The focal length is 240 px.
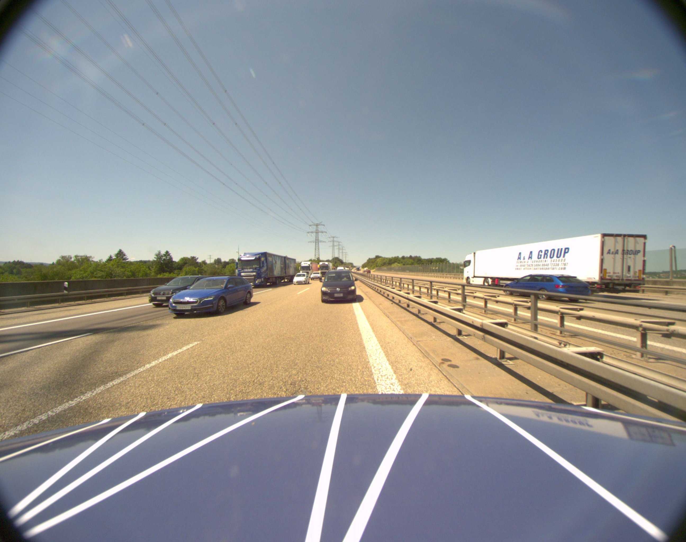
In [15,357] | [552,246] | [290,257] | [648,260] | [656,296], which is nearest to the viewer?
[15,357]

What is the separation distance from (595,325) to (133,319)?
13.7 meters

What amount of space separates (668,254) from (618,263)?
1725 mm

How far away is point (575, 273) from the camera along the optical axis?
1594 centimetres

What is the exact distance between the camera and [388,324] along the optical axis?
730 centimetres

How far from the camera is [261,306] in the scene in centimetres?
1219

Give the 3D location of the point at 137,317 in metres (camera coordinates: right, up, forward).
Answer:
(-8.55, -1.80, 9.96)

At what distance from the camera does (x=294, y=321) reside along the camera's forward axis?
8179mm

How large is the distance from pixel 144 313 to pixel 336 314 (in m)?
9.00

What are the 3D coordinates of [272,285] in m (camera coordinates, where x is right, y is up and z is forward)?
(-8.89, -1.51, 29.75)

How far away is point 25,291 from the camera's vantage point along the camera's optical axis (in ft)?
41.7

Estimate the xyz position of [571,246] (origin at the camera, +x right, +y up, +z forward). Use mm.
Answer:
(15329, 1825, 16241)

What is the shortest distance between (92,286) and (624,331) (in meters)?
24.5

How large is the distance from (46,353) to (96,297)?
14.8 metres

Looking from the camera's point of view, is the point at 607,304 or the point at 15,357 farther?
the point at 607,304

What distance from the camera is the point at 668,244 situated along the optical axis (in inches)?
476

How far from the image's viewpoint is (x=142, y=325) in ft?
27.3

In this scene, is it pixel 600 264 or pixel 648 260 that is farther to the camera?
pixel 600 264

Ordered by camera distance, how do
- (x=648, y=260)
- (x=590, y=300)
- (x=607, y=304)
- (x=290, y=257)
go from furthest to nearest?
(x=290, y=257) → (x=648, y=260) → (x=590, y=300) → (x=607, y=304)

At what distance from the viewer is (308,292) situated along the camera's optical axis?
19696 mm

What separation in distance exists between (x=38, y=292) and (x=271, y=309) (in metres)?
13.8

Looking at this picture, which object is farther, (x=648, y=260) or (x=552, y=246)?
(x=552, y=246)

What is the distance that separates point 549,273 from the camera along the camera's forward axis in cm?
1795
